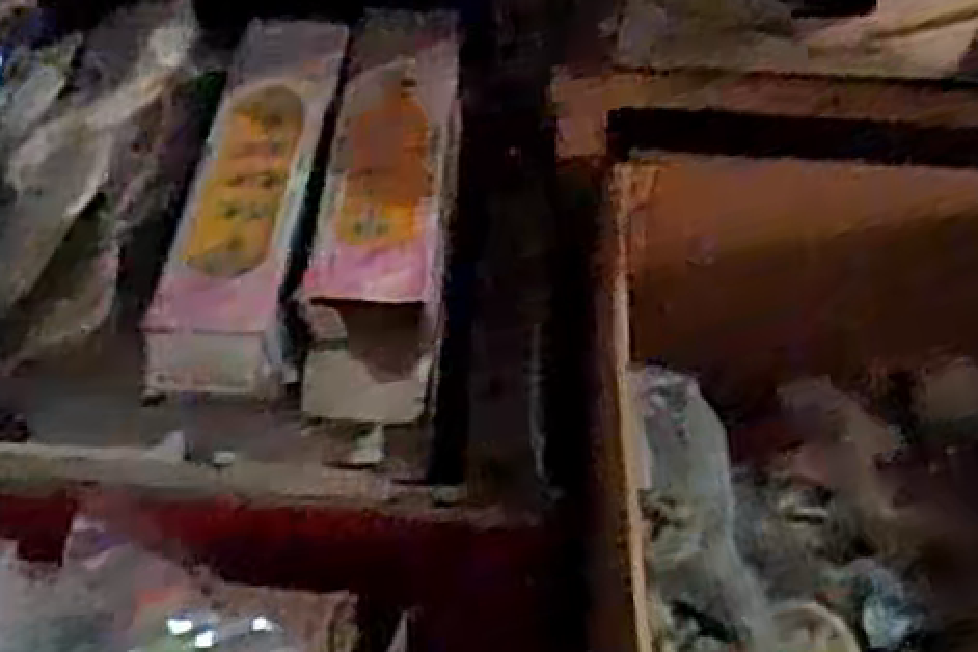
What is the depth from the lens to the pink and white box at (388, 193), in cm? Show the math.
Edge pixels: (395, 10), (359, 422)
True size across the line of sight ≈ 21.1 cm
Size in the image = √((395 − 359)² + (422 − 10)²) = 414 px
Focal length ≈ 1370 px
Distance = focal length × true size / size in the image = 1370 × 21.1 / 414 = 69.8 cm
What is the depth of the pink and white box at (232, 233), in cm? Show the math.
Edge pixels: (272, 20), (210, 393)
True size across the line of sight ≈ 19.0 cm
Size in the image = √((272 − 210)² + (393 − 20)²) = 378 px
Distance = focal length × true size / size in the image = 1370 × 19.0 / 378 = 68.9 cm
